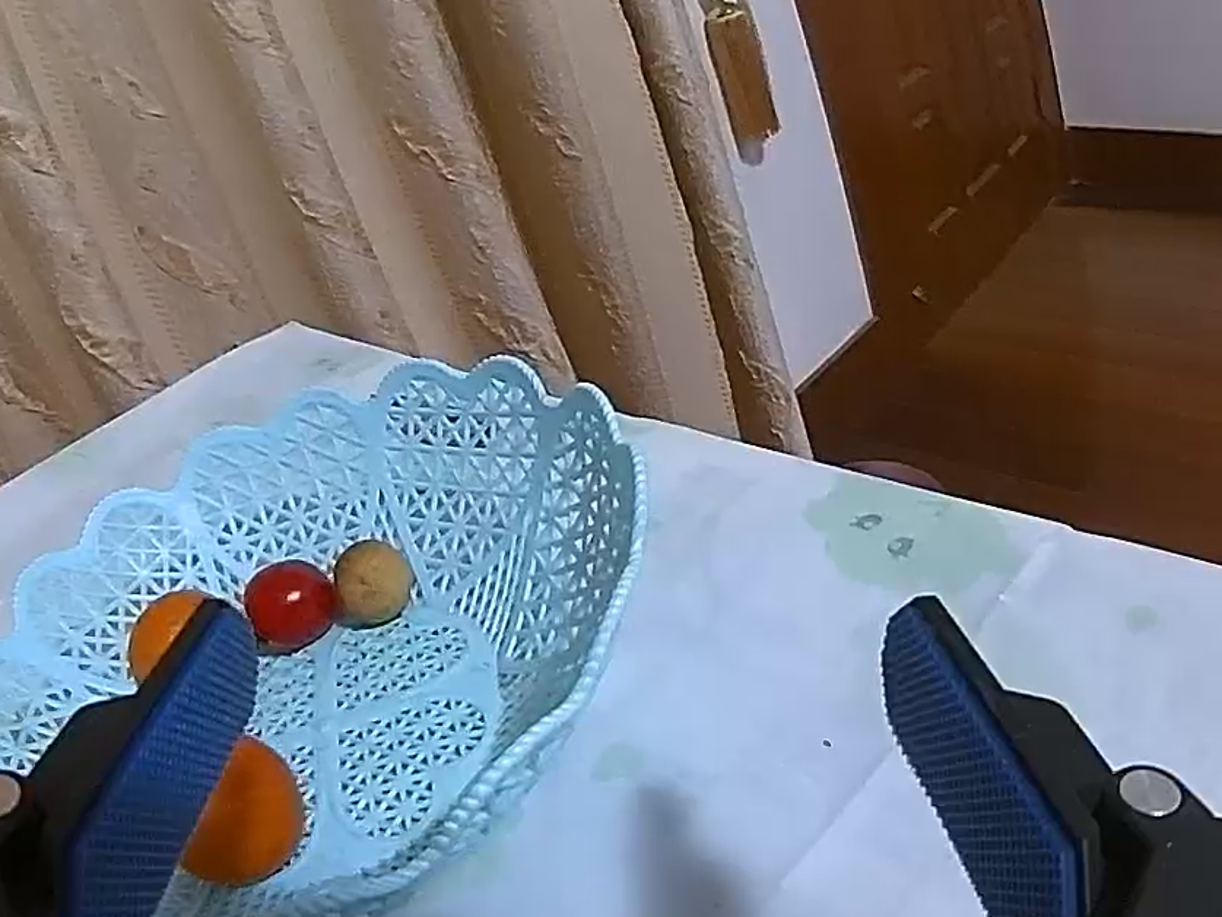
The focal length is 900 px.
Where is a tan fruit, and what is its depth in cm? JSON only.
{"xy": [373, 578], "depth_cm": 25.8}
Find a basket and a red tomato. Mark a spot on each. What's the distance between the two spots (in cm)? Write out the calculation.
Basket: at (483, 466), depth ≈ 27.2 cm
Red tomato: at (289, 600), depth ≈ 26.0 cm
Gap across the image ≈ 7.2 cm
Depth gap = 27.2 - 26.0 = 1.2 cm
Distance = √(gap across the image² + depth gap²) = √(7.2² + 1.2²) = 7.3 cm
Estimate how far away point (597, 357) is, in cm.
98.0
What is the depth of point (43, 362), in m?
0.69
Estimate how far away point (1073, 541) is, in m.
0.20
